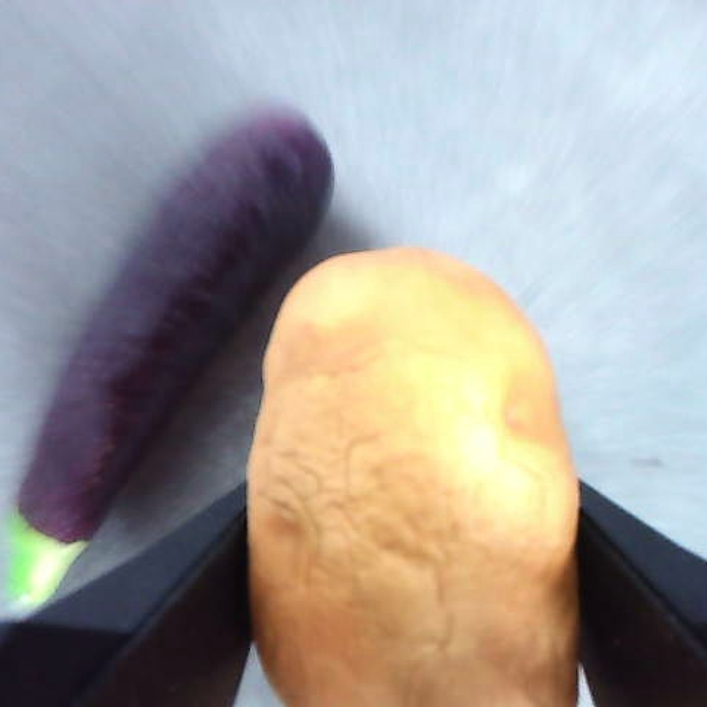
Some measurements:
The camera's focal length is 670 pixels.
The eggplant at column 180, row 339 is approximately 3.7 cm in width.
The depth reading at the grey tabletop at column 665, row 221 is 23.0 cm.
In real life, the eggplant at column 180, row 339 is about 14.7 cm long.
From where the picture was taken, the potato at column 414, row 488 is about 8.5 cm away.
